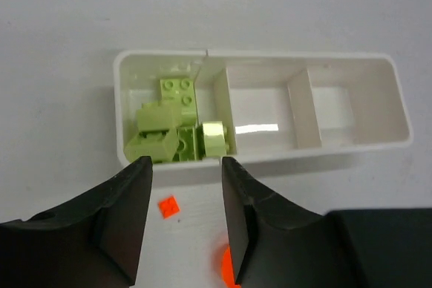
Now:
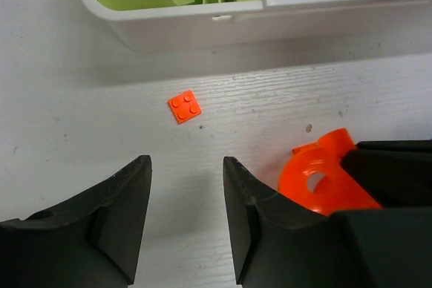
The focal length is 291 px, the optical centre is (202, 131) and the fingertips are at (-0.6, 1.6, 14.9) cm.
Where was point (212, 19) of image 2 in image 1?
[190, 168]
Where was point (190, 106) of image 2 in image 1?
[172, 207]
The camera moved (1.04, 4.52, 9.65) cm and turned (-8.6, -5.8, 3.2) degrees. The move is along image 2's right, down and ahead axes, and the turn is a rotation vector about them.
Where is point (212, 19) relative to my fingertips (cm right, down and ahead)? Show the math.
Same point in image 1: (190, 168)
Lens distortion: small
Corrected for the turn = (190, 168) rotated by (8.6, 5.8, -3.2) degrees = (220, 124)
Shift in y = 124 - 19 = 105 px
Pixels from centre = 124 - 131 = -7 px
Depth = (focal length * move down - pixels from centre * move ahead) / shift = (291 * 4.52 - (-7) * 9.65) / 105 = (1315.32 - (-67.55)) / 105 = 1382.87 / 105 = 13.2 cm
Right of the camera = (x - centre x) * depth / focal length = (212 - 202) * 13.2 / 291 = 0.5 cm
Down from the camera = (y - centre y) * depth / focal length = (19 - 131) * 13.2 / 291 = -5.1 cm
From the fingertips = (right, down, depth) - fingertips = (0.5, -5.1, 13.2) - (-0.6, 1.6, 14.9) = (1.1, -6.7, -1.7) cm
If I closed now, would that point be between the fingertips? no
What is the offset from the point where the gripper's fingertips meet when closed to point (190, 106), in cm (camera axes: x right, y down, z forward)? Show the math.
Same point in image 1: (172, 207)
Lens distortion: small
Corrected for the turn = (172, 207) rotated by (8.6, 5.8, -3.2) degrees = (205, 162)
Shift in y = 162 - 106 = 56 px
Pixels from centre = 162 - 131 = 31 px
Depth = (focal length * move down - pixels from centre * move ahead) / shift = (291 * 4.52 - 31 * 9.65) / 56 = (1315.32 - 299.15) / 56 = 1016.17 / 56 = 18.1 cm
Right of the camera = (x - centre x) * depth / focal length = (190 - 202) * 18.1 / 291 = -0.7 cm
Down from the camera = (y - centre y) * depth / focal length = (106 - 131) * 18.1 / 291 = -1.6 cm
From the fingertips = (right, down, depth) - fingertips = (-0.7, -1.6, 18.1) - (-0.6, 1.6, 14.9) = (-0.1, -3.2, 3.2) cm
If I closed now, would that point be between the fingertips? no
